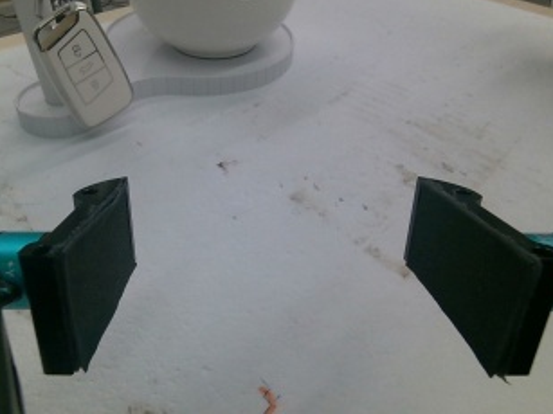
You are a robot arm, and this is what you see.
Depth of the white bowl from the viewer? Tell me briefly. Looks like 10.9 in.
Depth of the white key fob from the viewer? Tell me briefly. Looks like 9.2 in.
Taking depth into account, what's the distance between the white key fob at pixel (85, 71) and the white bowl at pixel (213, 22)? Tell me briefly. Just about 3.9 in.
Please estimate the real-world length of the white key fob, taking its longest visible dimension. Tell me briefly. Somewhere around 2.7 in.
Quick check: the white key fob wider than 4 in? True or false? false
